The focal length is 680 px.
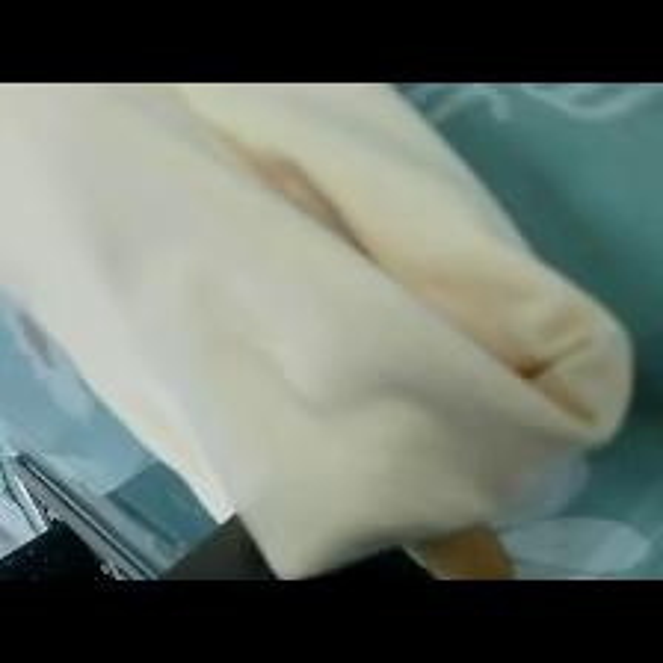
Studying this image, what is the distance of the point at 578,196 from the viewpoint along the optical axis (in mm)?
115

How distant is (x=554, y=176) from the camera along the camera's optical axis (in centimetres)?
11.7

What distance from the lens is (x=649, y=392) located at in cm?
12.7

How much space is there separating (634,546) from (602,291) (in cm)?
6.0

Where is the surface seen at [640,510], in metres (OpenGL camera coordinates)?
(0.072, -0.029, -0.139)

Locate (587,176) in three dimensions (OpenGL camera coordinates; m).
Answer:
(0.049, 0.032, -0.112)

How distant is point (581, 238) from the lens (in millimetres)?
119

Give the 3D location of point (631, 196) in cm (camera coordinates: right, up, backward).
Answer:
(5.5, 2.7, -10.8)

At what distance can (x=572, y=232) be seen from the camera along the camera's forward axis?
0.120 meters

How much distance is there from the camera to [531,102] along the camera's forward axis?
0.114 m

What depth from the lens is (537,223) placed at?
0.125 meters

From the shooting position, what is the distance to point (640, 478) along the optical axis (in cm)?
13.6

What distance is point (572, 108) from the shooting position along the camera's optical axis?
109mm
